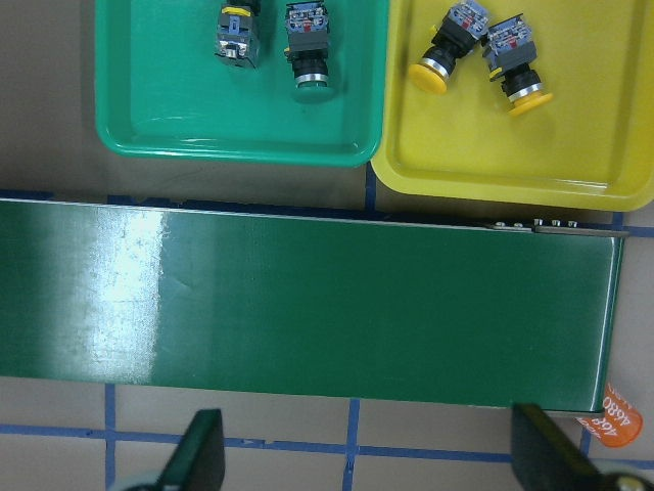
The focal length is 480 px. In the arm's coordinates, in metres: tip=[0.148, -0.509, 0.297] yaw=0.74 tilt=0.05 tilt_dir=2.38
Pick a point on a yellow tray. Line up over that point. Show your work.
Yellow tray: pixel (572, 153)
Going straight down, the gripper lands at: (345, 298)
Error right in the picture ≈ 0.214 m
Error up in the picture ≈ 0.119 m
Picture right, in the arm's axes = (cos(yaw), sin(yaw)) = (cos(0.74), sin(0.74)) = (0.738, 0.674)
Picture up, in the arm's axes = (-sin(yaw), cos(yaw)) = (-0.674, 0.738)
Move = error right * picture right + error up * picture up = 0.214 * (0.738, 0.674) + 0.119 * (-0.674, 0.738) = (0.078, 0.232) m
Target = tip + move = (0.148, -0.509) + (0.078, 0.232) = (0.226, -0.277) m
Distance to move = sqrt(0.078^2 + 0.232^2) = 0.245 m
Lined up before moving (within 0.02 m)? 0.245 >= 0.02, so no
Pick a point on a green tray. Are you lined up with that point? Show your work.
Green tray: pixel (154, 124)
Going straight down, the gripper lands at: (345, 298)
Error right in the picture ≈ -0.168 m
Error up in the picture ≈ 0.155 m
Picture right, in the arm's axes = (cos(yaw), sin(yaw)) = (cos(0.74), sin(0.74)) = (0.738, 0.674)
Picture up, in the arm's axes = (-sin(yaw), cos(yaw)) = (-0.674, 0.738)
Move = error right * picture right + error up * picture up = -0.168 * (0.738, 0.674) + 0.155 * (-0.674, 0.738) = (-0.228, 0.001) m
Target = tip + move = (0.148, -0.509) + (-0.228, 0.001) = (-0.080, -0.508) m
Distance to move = sqrt((-0.228)^2 + 0.001^2) = 0.228 m
Lined up (within 0.02 m)? 0.228 >= 0.02, so no
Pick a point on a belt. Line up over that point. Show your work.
Belt: pixel (306, 308)
Going straight down, the gripper lands at: (345, 298)
Error right in the picture ≈ -0.032 m
Error up in the picture ≈ -0.007 m
Picture right, in the arm's axes = (cos(yaw), sin(yaw)) = (cos(0.74), sin(0.74)) = (0.738, 0.674)
Picture up, in the arm's axes = (-sin(yaw), cos(yaw)) = (-0.674, 0.738)
Move = error right * picture right + error up * picture up = -0.032 * (0.738, 0.674) + (-0.007) * (-0.674, 0.738) = (-0.019, -0.027) m
Target = tip + move = (0.148, -0.509) + (-0.019, -0.027) = (0.129, -0.536) m
Distance to move = sqrt((-0.019)^2 + (-0.027)^2) = 0.033 m
Lined up before moving (within 0.02 m)? 0.033 >= 0.02, so no
